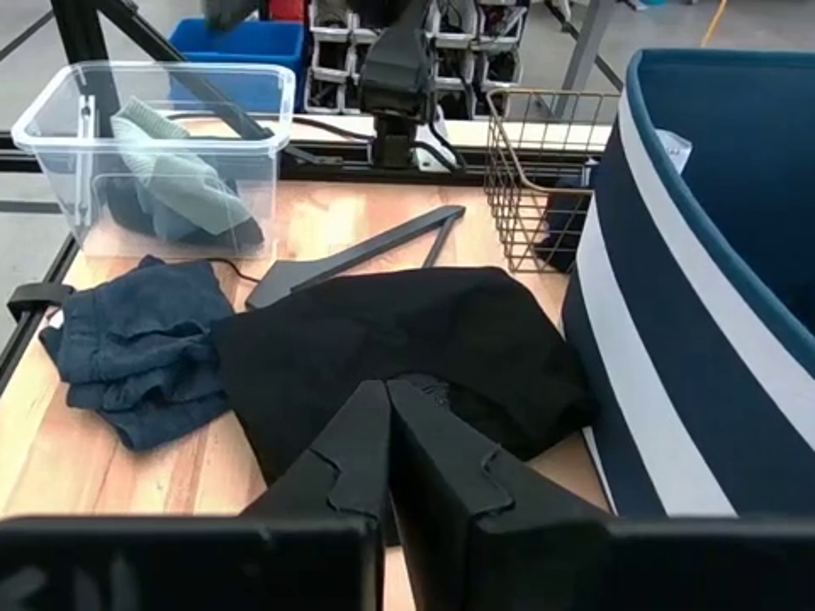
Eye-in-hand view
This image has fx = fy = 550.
Since the navy cloth located at (x=131, y=350) won't move, the black cloth located at (x=449, y=323) must go to the left in the image to meet it.
Moving the black cloth located at (x=449, y=323) over to the bin located at (x=162, y=179) requires a horizontal shift in the frame to the left.
Sliding the bin located at (x=162, y=179) over to the black cloth located at (x=449, y=323) would move it in the image in this vertical direction: down.
the on-screen vertical direction for getting the bin located at (x=162, y=179) to the navy cloth located at (x=131, y=350) is down
